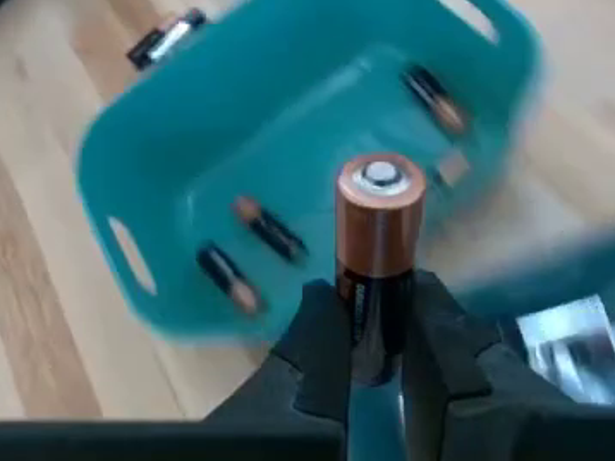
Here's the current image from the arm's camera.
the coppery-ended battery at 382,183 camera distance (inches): 3
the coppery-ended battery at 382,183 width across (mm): 13
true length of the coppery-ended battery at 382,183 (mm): 37
